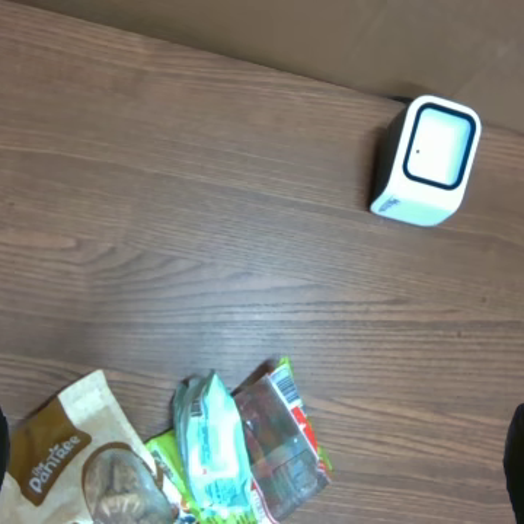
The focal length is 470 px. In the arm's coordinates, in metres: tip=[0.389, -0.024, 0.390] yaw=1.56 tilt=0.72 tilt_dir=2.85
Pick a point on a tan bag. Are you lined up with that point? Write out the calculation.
Tan bag: pixel (83, 475)
Going straight down, the gripper lands at: (152, 383)
Gap right in the picture ~ -0.056 m
Gap up in the picture ~ -0.077 m
Picture right, in the arm's axes = (cos(yaw), sin(yaw)) = (cos(1.56), sin(1.56)) = (0.011, 1.000)
Picture up, in the arm's axes = (-sin(yaw), cos(yaw)) = (-1.000, 0.011)
Move = gap right * picture right + gap up * picture up = -0.056 * (0.011, 1.000) + (-0.077) * (-1.000, 0.011) = (0.076, -0.057) m
Target = tip + move = (0.389, -0.024) + (0.076, -0.057) = (0.465, -0.081) m
Length of the move = sqrt(0.076**2 + (-0.057)**2) = 0.095 m
Lined up (within 0.02 m)? 0.095 >= 0.02, so no
